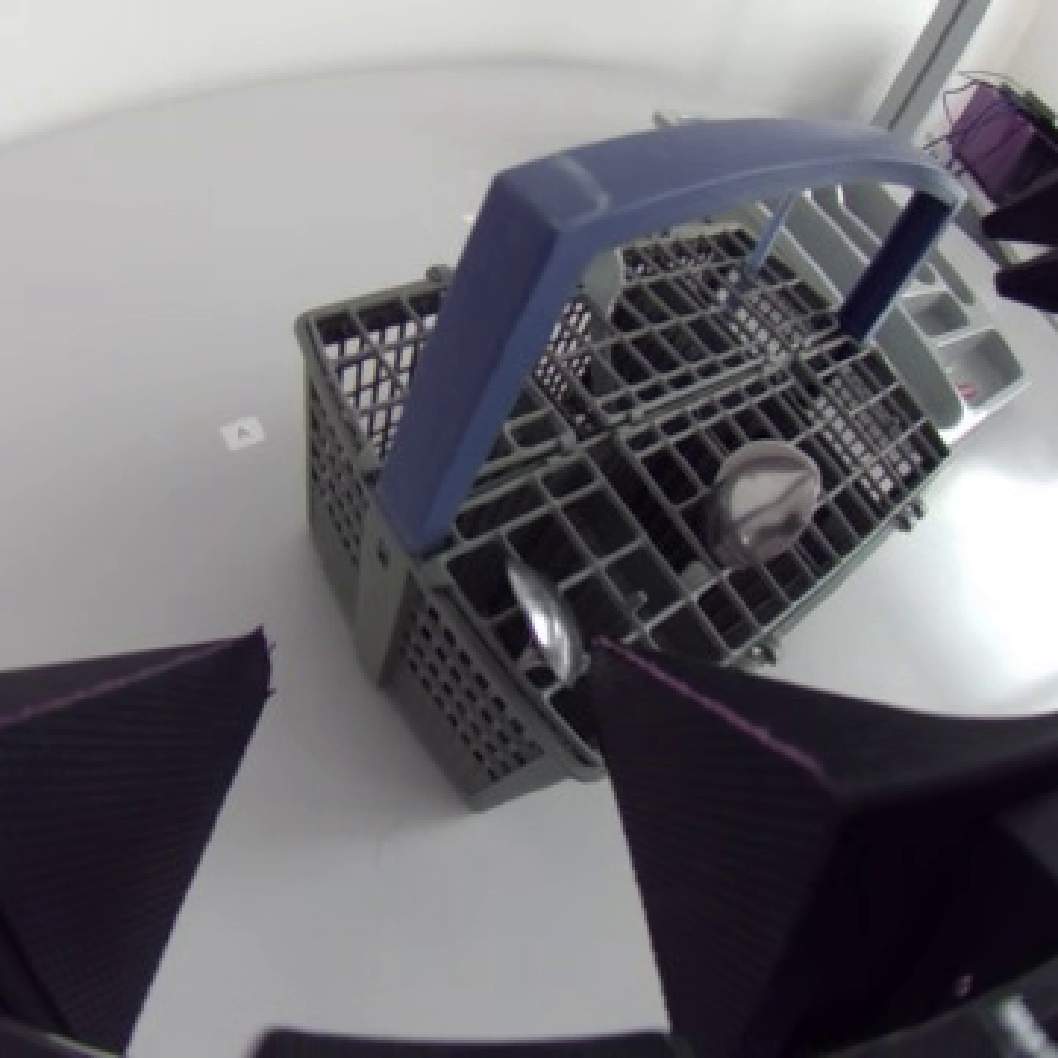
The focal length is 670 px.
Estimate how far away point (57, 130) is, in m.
0.425
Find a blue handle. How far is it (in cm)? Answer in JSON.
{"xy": [633, 186], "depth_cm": 9.1}
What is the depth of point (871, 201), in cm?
57.8
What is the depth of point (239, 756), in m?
0.097
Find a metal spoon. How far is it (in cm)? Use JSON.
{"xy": [542, 603], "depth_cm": 12.8}
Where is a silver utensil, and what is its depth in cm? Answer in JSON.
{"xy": [765, 501], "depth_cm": 15.9}
